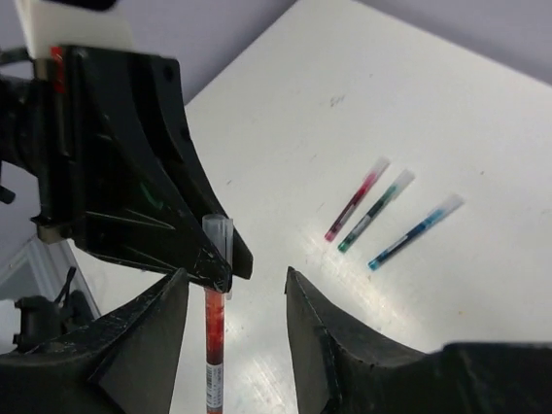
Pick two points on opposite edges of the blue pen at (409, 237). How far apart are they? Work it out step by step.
Physical span ≈ 14.3 cm
Edges: (371, 269), (459, 197)
Span in pixels = sqrt((459 - 371)^2 + (269 - 197)^2) = 114 px
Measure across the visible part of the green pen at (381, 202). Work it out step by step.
Physical span ≈ 14.5 cm
Edges: (338, 249), (411, 172)
Span in pixels = sqrt((411 - 338)^2 + (249 - 172)^2) = 106 px
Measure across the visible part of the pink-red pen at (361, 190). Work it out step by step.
Physical span ≈ 14.5 cm
Edges: (326, 239), (386, 158)
Span in pixels = sqrt((386 - 326)^2 + (239 - 158)^2) = 101 px
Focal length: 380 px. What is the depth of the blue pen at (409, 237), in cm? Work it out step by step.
Depth = focal length * physical span / span in pixels = 380 * 14.3 / 114 = 47.7 cm
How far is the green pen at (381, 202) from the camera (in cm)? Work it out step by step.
Depth = focal length * physical span / span in pixels = 380 * 14.5 / 106 = 52.0 cm
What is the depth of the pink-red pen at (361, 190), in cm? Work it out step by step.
Depth = focal length * physical span / span in pixels = 380 * 14.5 / 101 = 54.6 cm
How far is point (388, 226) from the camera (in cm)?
50.2
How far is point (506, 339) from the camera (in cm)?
40.4
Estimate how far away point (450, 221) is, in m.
0.473
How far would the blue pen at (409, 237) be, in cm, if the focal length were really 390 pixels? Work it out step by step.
Depth = focal length * physical span / span in pixels = 390 * 14.3 / 114 = 48.9 cm
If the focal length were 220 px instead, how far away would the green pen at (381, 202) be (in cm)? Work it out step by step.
Depth = focal length * physical span / span in pixels = 220 * 14.5 / 106 = 30.1 cm
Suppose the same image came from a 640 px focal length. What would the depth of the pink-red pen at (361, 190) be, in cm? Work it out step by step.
Depth = focal length * physical span / span in pixels = 640 * 14.5 / 101 = 91.9 cm
